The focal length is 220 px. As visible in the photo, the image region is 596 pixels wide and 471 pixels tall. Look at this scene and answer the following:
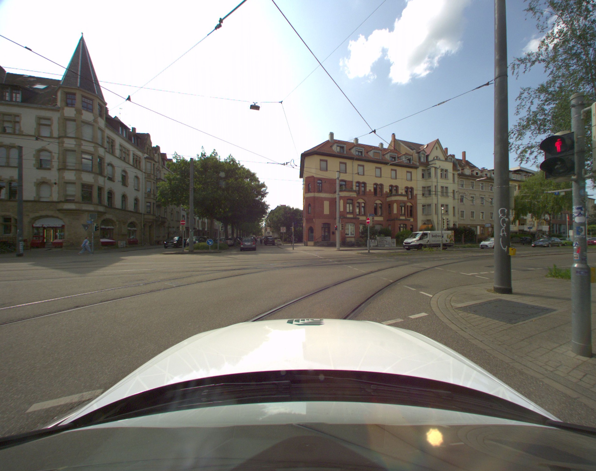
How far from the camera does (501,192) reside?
19.5ft

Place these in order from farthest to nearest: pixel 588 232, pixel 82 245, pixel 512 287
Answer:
1. pixel 588 232
2. pixel 82 245
3. pixel 512 287

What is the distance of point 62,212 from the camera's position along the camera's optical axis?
81.1 feet

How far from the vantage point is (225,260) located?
568 inches

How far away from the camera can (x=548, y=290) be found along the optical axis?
19.5 feet

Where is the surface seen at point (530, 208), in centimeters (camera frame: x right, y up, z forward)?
(3995, 451, 3898)

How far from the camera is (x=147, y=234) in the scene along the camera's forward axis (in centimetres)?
3948

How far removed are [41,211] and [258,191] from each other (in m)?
26.4

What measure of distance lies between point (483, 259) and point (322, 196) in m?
23.6

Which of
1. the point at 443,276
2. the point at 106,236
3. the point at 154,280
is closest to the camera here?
the point at 154,280

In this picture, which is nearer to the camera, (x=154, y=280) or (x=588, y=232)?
(x=154, y=280)

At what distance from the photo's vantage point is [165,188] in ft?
84.5

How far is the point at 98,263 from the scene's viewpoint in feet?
43.1

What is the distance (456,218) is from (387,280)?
4762cm

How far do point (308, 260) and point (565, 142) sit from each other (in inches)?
479

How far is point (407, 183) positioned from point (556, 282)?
37607 mm

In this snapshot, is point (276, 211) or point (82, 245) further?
point (276, 211)

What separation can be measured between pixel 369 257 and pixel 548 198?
134 ft

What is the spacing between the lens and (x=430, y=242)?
2531 centimetres

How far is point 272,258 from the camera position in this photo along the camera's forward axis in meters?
15.5

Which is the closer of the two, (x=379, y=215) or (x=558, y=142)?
(x=558, y=142)

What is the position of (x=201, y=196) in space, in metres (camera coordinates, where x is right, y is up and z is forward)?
(-11.22, 4.12, 24.82)

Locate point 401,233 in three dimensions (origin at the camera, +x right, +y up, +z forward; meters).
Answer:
(15.85, 0.17, 35.70)
